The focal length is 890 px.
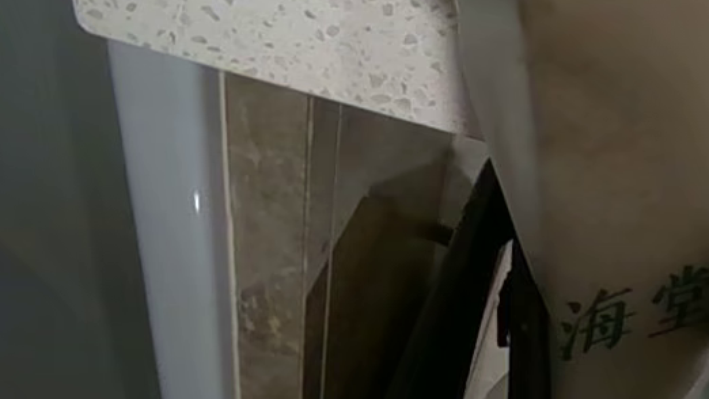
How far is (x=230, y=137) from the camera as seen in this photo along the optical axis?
66.2 centimetres

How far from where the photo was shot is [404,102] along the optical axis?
0.900ft

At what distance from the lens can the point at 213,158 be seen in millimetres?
672

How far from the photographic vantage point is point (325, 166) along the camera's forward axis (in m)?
0.696

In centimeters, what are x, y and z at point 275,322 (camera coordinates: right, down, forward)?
(-6.1, 10.2, 76.7)

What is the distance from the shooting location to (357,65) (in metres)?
0.273

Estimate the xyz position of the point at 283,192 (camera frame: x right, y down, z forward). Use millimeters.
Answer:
(-48, -6, 681)

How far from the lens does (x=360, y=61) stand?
271mm

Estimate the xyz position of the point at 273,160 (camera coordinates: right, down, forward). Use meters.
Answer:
(-0.054, -0.028, 0.664)

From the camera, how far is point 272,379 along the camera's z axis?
2.587ft

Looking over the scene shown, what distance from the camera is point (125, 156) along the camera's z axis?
2.134 ft

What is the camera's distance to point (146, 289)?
2.516 ft
